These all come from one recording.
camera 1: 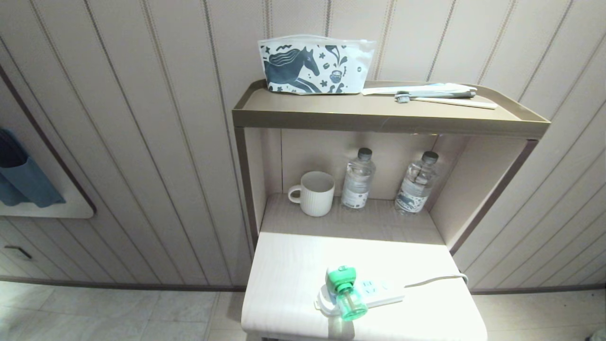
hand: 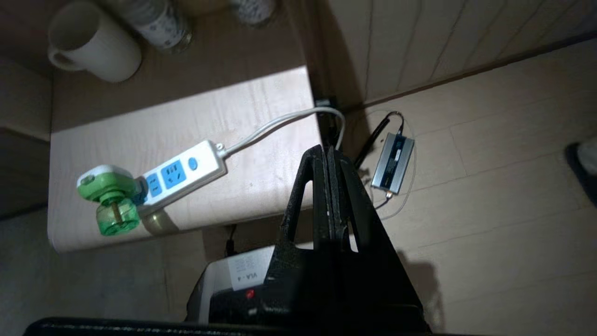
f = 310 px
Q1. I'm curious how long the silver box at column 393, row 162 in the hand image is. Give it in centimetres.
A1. 21.8 centimetres

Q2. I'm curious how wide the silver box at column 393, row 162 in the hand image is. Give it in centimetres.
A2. 9.7 centimetres

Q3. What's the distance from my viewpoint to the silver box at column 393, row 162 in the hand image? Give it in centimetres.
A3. 109.5 centimetres

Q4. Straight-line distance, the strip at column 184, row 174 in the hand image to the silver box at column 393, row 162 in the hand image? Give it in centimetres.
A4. 81.9 centimetres

